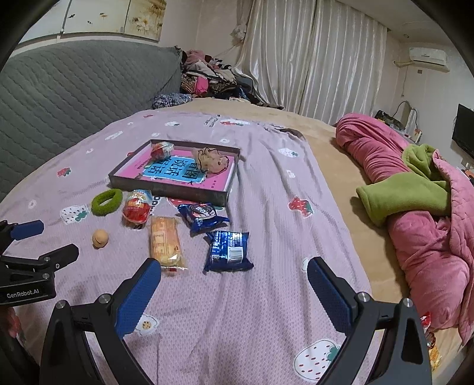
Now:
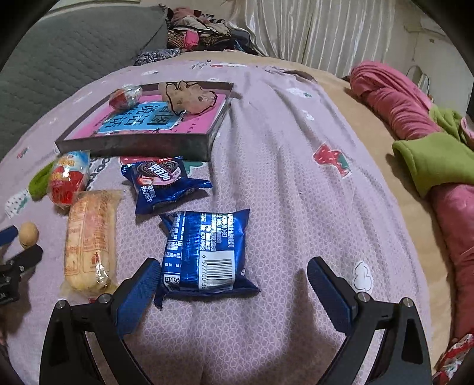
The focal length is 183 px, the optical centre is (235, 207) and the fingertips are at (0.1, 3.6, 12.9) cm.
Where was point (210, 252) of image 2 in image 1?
[232, 247]
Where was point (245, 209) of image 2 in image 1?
[247, 232]
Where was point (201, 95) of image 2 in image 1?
[219, 160]
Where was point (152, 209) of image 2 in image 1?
[198, 230]
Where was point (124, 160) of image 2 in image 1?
[171, 200]
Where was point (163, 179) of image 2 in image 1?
[206, 215]
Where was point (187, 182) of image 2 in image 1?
[217, 218]
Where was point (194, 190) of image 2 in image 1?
[220, 223]
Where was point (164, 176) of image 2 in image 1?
[206, 213]
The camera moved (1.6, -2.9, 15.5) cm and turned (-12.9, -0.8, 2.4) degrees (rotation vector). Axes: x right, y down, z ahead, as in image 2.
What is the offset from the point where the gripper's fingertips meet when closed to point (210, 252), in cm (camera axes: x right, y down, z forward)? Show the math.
Match in image 1: (232, 247)
Lens distortion: small
With the camera's turn undone = (232, 247) rotated by (12.9, 0.8, -2.4) degrees = (235, 205)
Disparity in y = 205 - 252 = -47 px
Pixels from centre = 205 - 207 = -2 px
Depth = (focal length * move down - pixels from centre * move ahead) / disparity = (183 * (-2.9) - (-2) * 15.5) / (-47) = (-530.7 - (-31)) / (-47) = -499.7 / (-47) = 10.6 cm
Right of the camera = (x - centre x) * depth / focal length = (210 - 235) * 10.6 / 183 = -1.4 cm
Down from the camera = (y - centre y) * depth / focal length = (252 - 207) * 10.6 / 183 = 2.6 cm
From the fingertips = (right, down, depth) - fingertips = (-1.4, 2.6, 10.6) - (0.1, 3.6, 12.9) = (-1.5, -1.0, -2.3) cm
Between the fingers? maybe
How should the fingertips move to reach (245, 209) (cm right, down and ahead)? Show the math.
Match in image 1: (247, 232)
Lens distortion: small
With the camera's turn undone = (247, 232) rotated by (12.9, 0.8, -2.4) degrees = (250, 190)
Disparity in y = 190 - 209 = -19 px
Pixels from centre = 190 - 207 = -17 px
Depth = (focal length * move down - pixels from centre * move ahead) / disparity = (183 * (-2.9) - (-17) * 15.5) / (-19) = (-530.7 - (-263.5)) / (-19) = -267.2 / (-19) = 14.1 cm
Right of the camera = (x - centre x) * depth / focal length = (245 - 235) * 14.1 / 183 = 0.8 cm
Down from the camera = (y - centre y) * depth / focal length = (209 - 207) * 14.1 / 183 = 0.2 cm
From the fingertips = (right, down, depth) - fingertips = (0.8, 0.2, 14.1) - (0.1, 3.6, 12.9) = (0.7, -3.4, 1.2) cm
Between the fingers? no
